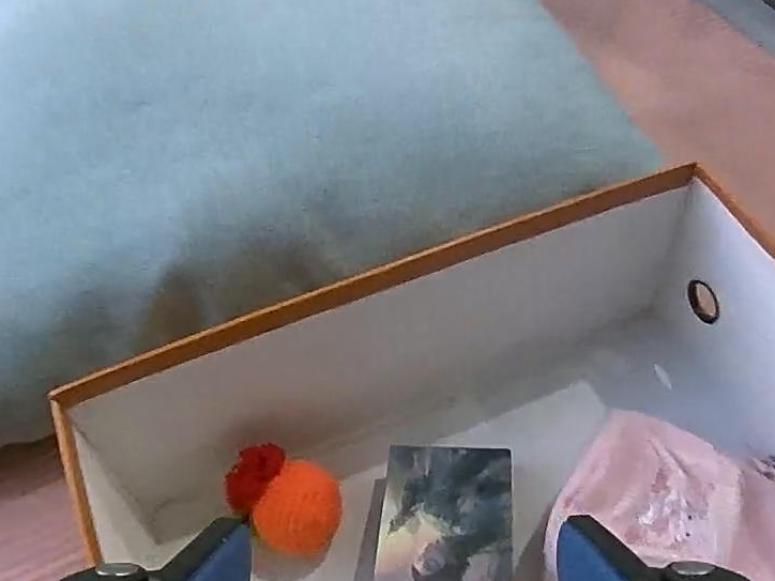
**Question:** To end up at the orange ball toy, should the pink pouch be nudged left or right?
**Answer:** left

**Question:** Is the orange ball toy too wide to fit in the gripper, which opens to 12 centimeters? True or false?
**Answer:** false

